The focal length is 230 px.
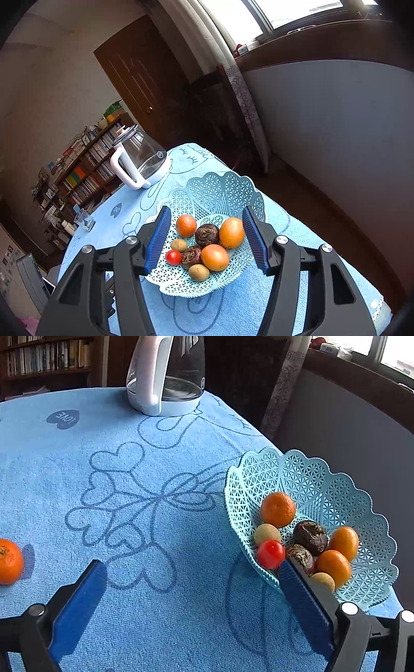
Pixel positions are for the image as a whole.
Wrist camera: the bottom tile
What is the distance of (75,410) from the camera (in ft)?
1.162

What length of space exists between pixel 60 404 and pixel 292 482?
433 millimetres

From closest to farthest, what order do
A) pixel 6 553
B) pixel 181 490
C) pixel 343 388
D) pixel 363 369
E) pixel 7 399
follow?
pixel 6 553
pixel 181 490
pixel 363 369
pixel 343 388
pixel 7 399

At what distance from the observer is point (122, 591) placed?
168 mm

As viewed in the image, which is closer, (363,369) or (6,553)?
(6,553)

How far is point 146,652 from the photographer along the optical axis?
138mm

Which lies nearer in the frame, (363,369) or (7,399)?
(363,369)

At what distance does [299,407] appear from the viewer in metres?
0.964

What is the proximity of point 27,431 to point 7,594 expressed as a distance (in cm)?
27.6

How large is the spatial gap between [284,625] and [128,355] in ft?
6.185

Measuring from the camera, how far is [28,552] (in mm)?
163

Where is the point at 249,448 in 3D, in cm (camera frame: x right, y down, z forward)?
(6.8, -8.9, 36.3)

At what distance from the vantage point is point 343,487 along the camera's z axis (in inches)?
10.87

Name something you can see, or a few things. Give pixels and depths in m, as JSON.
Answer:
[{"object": "light-blue lattice fruit basket", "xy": [339, 489], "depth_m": 0.279}, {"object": "red tomato", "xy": [270, 554], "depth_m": 0.194}, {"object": "white handle", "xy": [149, 366], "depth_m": 0.282}]

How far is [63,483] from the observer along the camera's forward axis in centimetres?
23.0

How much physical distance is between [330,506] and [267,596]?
16.2 cm

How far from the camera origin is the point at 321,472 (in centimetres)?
28.6

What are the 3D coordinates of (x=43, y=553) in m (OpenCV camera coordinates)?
(-0.146, 0.046, 0.168)
